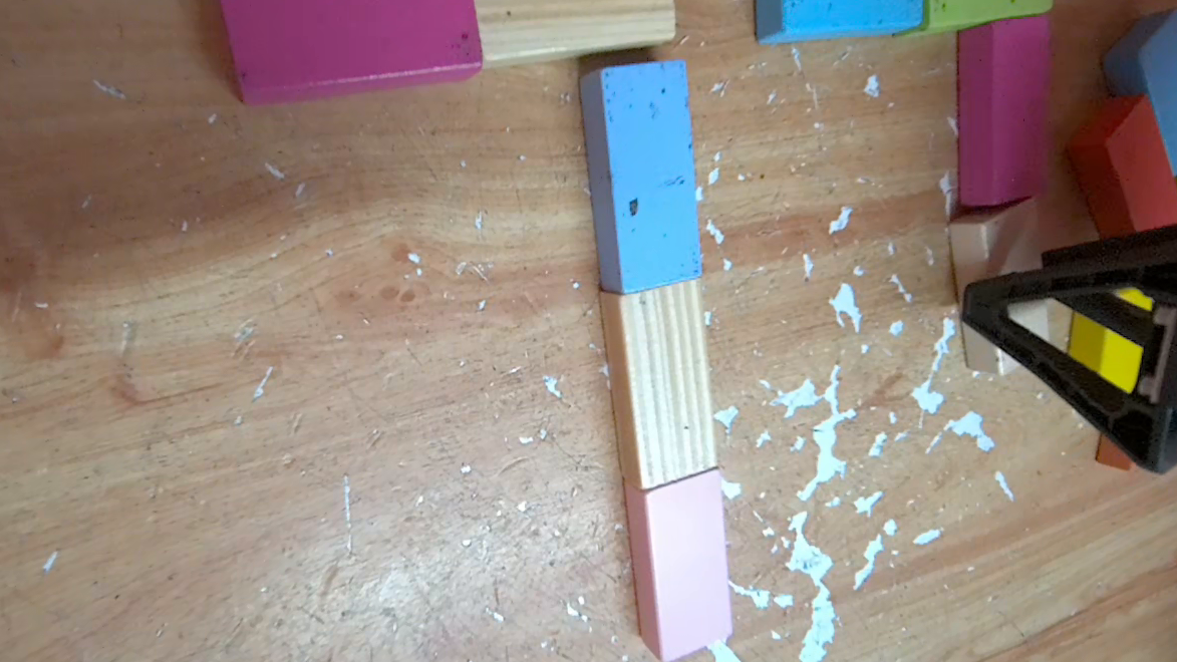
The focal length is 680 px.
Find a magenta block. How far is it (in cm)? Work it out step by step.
Pixel: (339, 20)
Opposite edges: (228, 34), (474, 2)
Apparent size = √((474 − 228)² + (34 − 2)²) = 248 px
Physical size ≈ 6.0 cm
Depth = focal length × physical size ÷ apparent size = 680 × 6.0 ÷ 248 = 16.5 cm
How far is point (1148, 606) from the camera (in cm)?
35.5
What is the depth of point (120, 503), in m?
0.17
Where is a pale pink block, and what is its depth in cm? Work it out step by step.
Pixel: (680, 568)
Opposite edges: (673, 482), (688, 653)
Apparent size = √((688 − 673)² + (653 − 482)²) = 172 px
Physical size ≈ 5.9 cm
Depth = focal length × physical size ÷ apparent size = 680 × 5.9 ÷ 172 = 23.3 cm
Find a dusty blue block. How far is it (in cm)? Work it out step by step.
Pixel: (640, 149)
Opposite edges: (591, 183), (694, 172)
Apparent size = √((694 − 591)² + (183 − 172)²) = 104 px
Physical size ≈ 3.1 cm
Depth = focal length × physical size ÷ apparent size = 680 × 3.1 ÷ 104 = 20.3 cm
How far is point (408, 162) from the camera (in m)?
0.19
